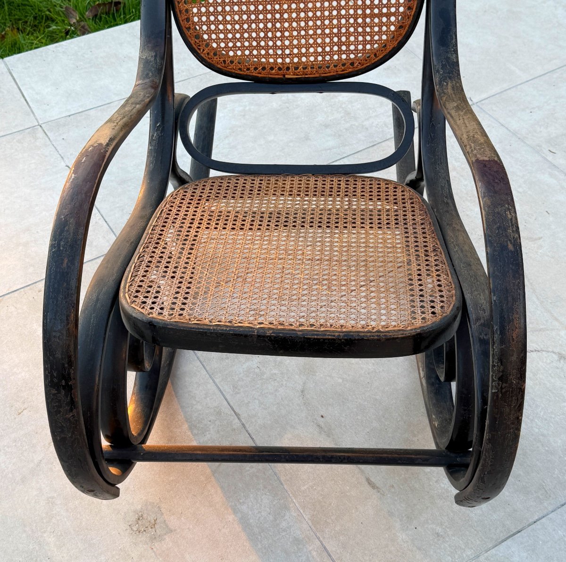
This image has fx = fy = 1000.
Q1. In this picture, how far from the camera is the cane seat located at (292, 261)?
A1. The distance between the lens and the cane seat located at (292, 261) is 141.8 centimeters.

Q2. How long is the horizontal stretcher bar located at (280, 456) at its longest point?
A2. The estimate for the length of the horizontal stretcher bar located at (280, 456) is 51.1 centimeters.

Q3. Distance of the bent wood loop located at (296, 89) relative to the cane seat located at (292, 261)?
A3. The Euclidean distance from the cane seat located at (292, 261) to the bent wood loop located at (296, 89) measures 38.0 centimeters.

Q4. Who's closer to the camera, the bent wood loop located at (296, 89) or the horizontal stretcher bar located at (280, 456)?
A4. Of the bent wood loop located at (296, 89) and the horizontal stretcher bar located at (280, 456), the camera is closer to the horizontal stretcher bar.

